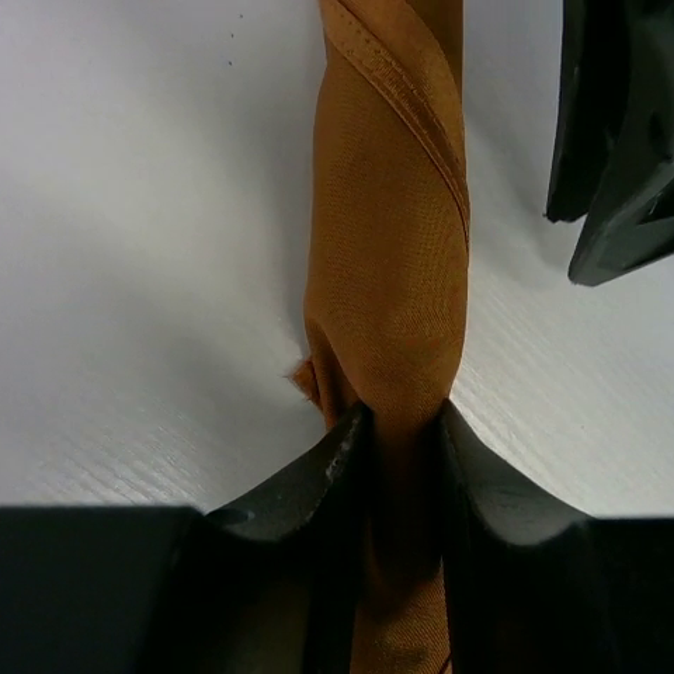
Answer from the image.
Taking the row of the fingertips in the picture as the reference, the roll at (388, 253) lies above it.
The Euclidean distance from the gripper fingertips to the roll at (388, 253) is 1.7 in.
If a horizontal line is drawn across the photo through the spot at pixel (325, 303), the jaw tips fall below it.
